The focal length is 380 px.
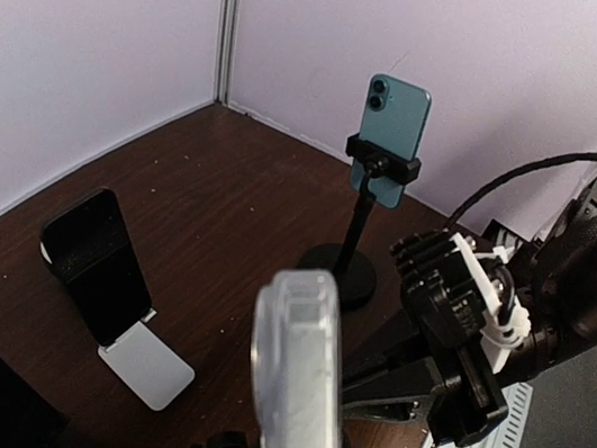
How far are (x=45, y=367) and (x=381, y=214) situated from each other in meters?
0.571

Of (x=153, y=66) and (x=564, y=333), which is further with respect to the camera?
(x=153, y=66)

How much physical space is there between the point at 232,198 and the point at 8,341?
1.336 feet

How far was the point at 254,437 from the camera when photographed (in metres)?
0.348

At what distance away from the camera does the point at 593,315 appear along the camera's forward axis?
0.489ft

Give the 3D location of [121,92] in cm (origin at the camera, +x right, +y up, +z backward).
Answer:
(-34.7, 26.4, -66.4)

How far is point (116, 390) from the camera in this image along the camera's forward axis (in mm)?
353

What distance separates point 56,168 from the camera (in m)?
0.604

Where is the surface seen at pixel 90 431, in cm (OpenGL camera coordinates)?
(-21.9, -21.3, -31.2)

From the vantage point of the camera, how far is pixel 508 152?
2.046ft

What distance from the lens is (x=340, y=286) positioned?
501 mm

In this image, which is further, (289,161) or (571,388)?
(289,161)

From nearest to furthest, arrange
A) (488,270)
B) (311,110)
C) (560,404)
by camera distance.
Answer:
(488,270) < (560,404) < (311,110)

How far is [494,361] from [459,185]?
615 millimetres

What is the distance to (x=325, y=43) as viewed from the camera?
0.722 m

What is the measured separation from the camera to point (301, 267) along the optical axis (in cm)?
52.0

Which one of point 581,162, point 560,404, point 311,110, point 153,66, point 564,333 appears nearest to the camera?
point 564,333

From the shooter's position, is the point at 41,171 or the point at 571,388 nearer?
the point at 571,388

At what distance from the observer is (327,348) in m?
0.060

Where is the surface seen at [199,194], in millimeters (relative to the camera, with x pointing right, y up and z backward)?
(-165, 51, -614)

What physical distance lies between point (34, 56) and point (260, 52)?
0.500 m

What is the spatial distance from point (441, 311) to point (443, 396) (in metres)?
0.077

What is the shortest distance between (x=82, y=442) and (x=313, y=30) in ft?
2.613
